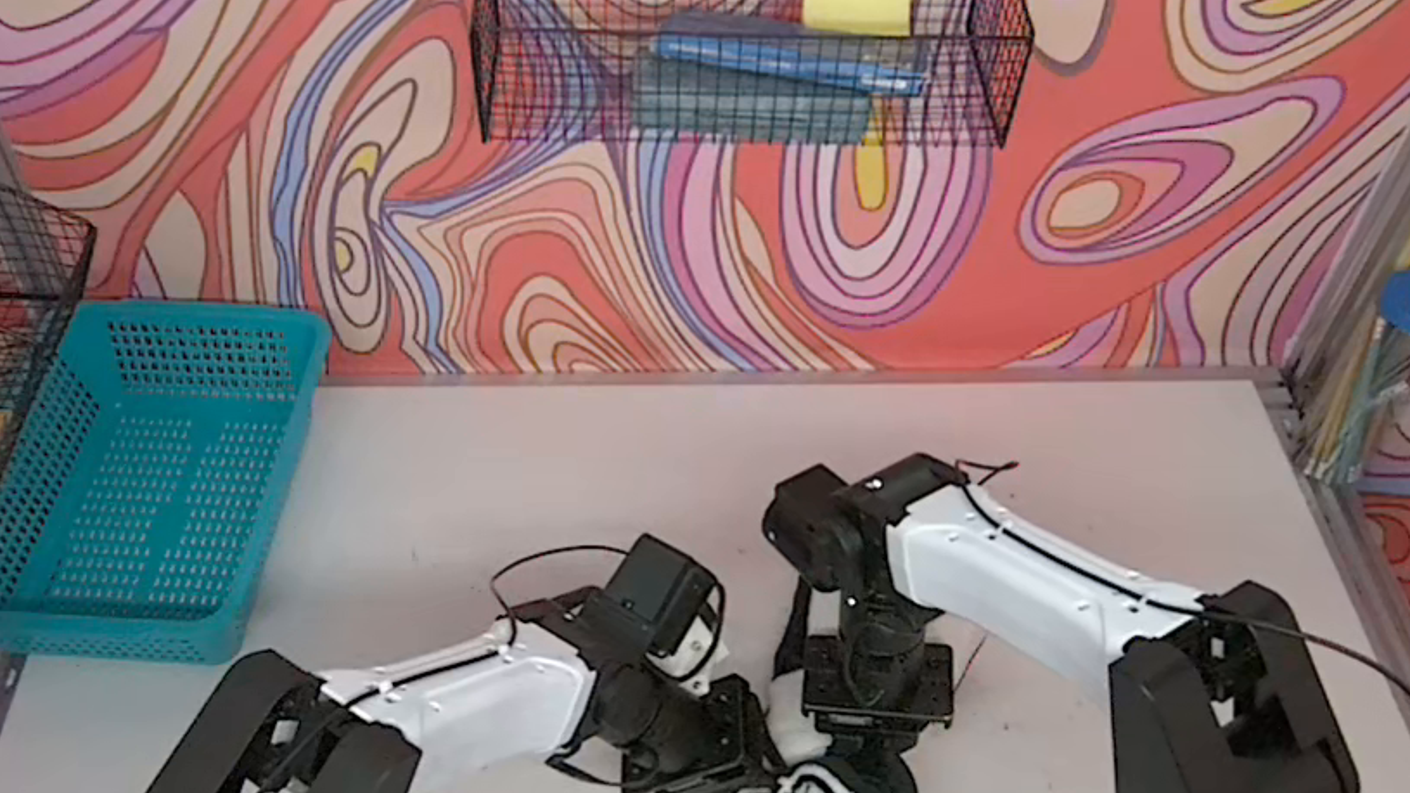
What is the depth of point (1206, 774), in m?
0.557
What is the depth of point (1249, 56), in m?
1.013
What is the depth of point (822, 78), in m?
0.911
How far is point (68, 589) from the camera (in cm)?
107.5
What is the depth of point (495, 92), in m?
0.906
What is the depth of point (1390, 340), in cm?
105.4
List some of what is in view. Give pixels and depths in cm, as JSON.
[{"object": "blue pen in basket", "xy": [746, 56], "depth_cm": 89.4}, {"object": "teal plastic basket", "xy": [135, 509], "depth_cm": 112.9}]
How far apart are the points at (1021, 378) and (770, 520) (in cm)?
51.4
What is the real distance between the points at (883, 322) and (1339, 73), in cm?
42.4
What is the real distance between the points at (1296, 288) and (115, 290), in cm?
110.4
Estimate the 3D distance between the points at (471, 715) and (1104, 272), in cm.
82.1
